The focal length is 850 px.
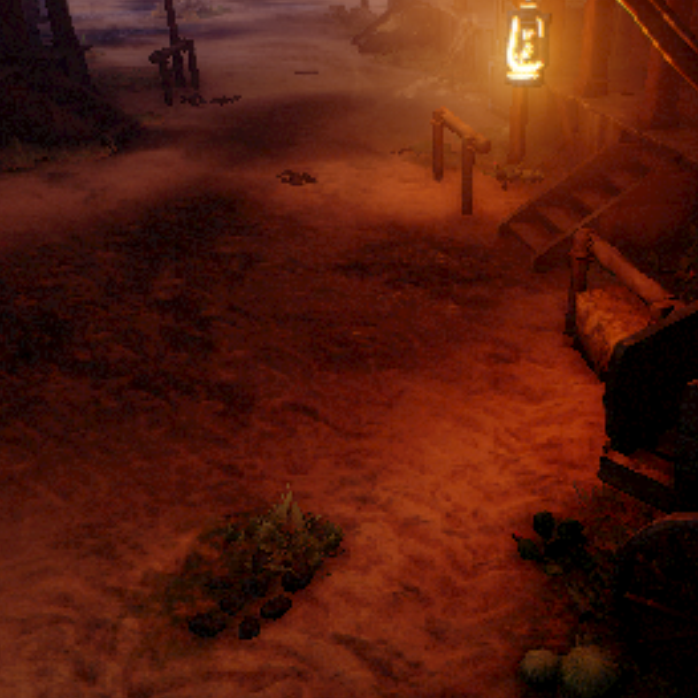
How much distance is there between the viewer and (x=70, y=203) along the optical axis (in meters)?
12.0

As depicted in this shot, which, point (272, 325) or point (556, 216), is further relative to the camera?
point (556, 216)

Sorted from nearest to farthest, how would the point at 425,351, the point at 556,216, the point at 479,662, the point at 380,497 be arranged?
the point at 479,662, the point at 380,497, the point at 425,351, the point at 556,216

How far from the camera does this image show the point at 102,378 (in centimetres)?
741

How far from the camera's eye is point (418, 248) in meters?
9.99

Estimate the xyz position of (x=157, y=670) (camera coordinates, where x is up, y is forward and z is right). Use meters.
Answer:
(-1.70, 4.31, -1.00)

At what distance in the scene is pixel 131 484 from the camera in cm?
594

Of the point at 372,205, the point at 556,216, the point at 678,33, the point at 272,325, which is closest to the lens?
the point at 678,33

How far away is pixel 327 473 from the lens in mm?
5921

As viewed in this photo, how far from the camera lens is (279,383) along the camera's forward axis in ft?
23.6

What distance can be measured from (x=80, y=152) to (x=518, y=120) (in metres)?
6.81

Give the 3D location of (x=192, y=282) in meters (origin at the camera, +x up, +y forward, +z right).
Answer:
(0.61, 9.33, -1.61)

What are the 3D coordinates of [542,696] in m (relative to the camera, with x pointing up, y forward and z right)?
(-1.75, 3.97, 0.98)

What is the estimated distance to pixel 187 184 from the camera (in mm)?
12652

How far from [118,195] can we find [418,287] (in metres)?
5.30

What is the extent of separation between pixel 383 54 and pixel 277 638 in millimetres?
19016

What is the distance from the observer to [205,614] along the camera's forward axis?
4611 mm

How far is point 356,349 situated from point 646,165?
14.1ft

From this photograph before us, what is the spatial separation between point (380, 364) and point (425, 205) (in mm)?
4469

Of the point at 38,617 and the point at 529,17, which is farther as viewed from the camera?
the point at 529,17

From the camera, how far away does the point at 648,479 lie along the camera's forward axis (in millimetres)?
3897

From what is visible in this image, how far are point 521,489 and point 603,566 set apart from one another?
939mm

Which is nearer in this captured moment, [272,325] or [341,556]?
[341,556]
